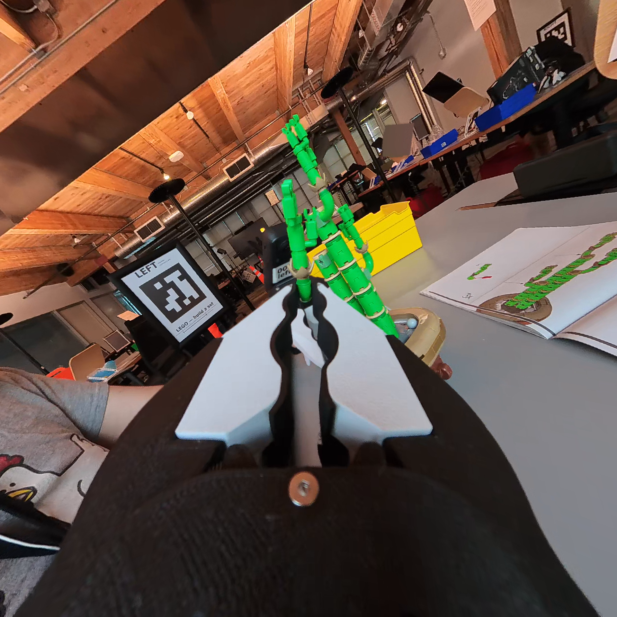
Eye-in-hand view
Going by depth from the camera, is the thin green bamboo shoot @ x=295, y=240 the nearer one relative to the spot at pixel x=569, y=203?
yep
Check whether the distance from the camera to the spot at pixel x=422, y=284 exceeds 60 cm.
nope
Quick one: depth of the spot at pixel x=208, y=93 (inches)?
Roughly 168.0 in from the viewpoint.
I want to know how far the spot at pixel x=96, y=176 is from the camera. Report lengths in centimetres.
422.2 cm from the camera.
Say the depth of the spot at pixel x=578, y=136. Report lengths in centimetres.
That's 216.6 cm.
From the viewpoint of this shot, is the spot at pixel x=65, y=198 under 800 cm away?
yep
